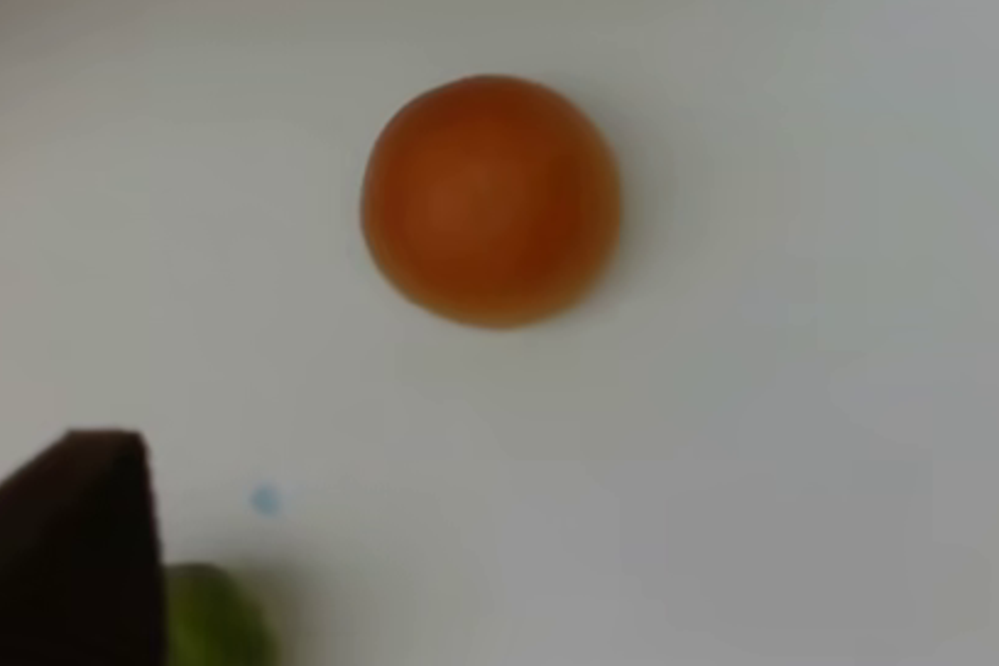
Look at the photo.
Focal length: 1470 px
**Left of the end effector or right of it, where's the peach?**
left

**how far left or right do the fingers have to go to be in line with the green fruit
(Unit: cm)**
left 9.6cm

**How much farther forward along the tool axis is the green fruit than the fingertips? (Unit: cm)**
17.4cm

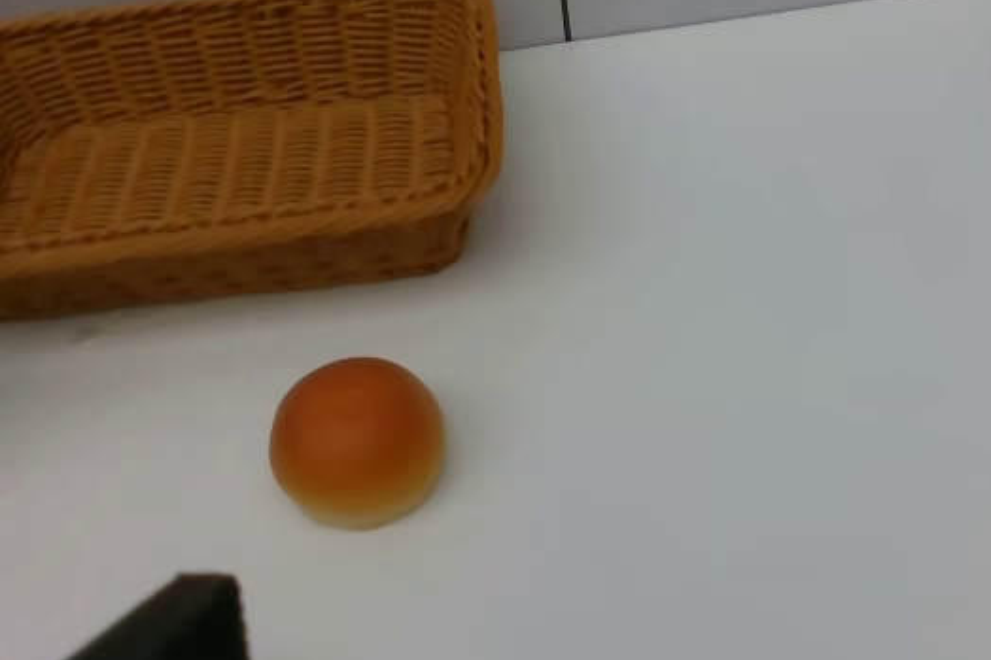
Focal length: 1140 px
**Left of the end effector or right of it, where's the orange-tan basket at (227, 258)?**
left

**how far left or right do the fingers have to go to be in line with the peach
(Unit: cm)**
left 9.4cm

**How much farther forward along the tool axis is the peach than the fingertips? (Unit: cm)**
27.6cm

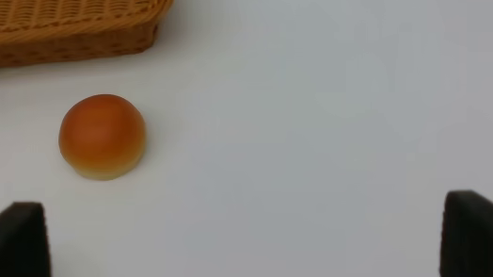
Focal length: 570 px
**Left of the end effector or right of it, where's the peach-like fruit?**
left

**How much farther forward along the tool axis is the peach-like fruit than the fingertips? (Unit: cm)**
27.6cm

